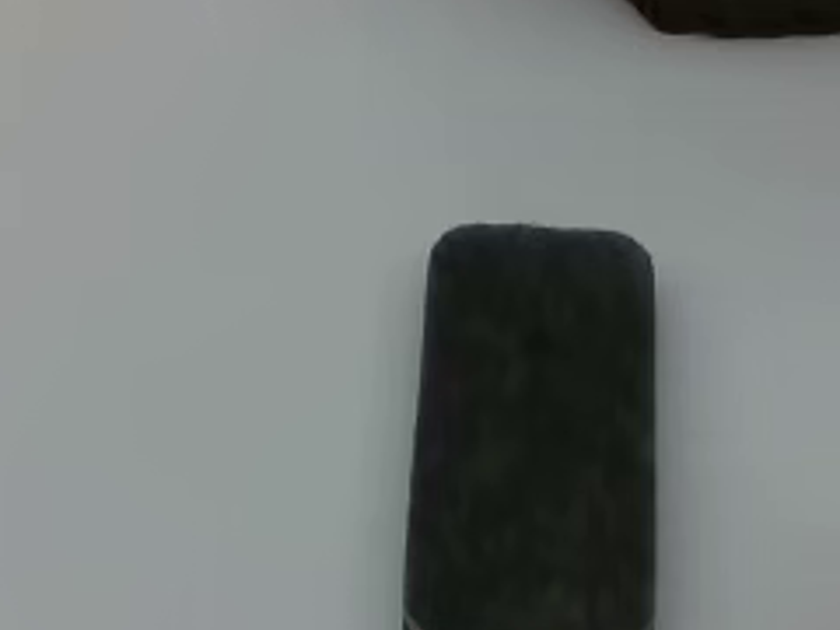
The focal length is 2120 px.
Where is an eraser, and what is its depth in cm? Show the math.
Pixel: (537, 453)
Edges: (414, 456), (656, 456)
Size in the image = 656 - 414 = 242 px
Real size ≈ 4.3 cm
Distance from the camera = focal length · real size / size in the image = 2120 · 4.3 / 242 = 37.7 cm
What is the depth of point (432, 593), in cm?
36.3
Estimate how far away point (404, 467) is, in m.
0.394
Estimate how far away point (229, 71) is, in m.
0.456
